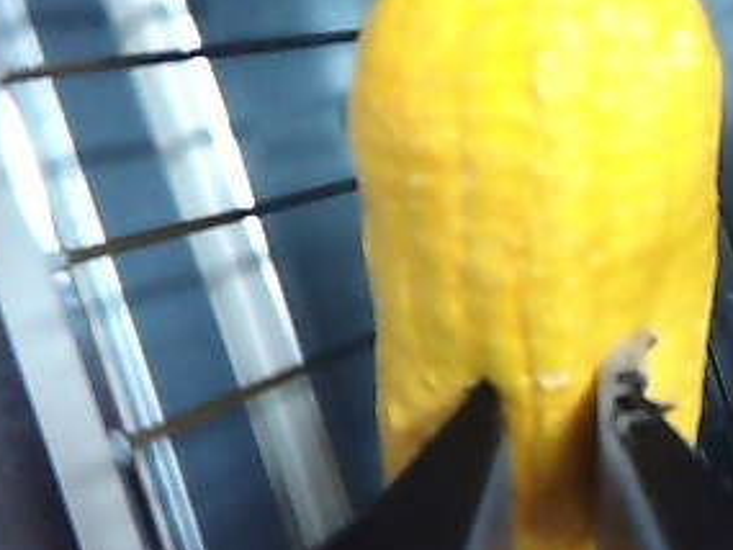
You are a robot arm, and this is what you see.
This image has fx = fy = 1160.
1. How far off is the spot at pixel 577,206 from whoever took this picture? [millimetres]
116 mm
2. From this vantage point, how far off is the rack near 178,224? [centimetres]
21.6 cm
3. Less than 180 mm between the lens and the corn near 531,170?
yes
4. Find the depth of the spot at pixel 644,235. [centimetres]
12.0 cm
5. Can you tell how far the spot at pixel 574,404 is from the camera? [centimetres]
12.4 cm
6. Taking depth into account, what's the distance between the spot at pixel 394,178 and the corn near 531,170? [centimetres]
1.6 cm
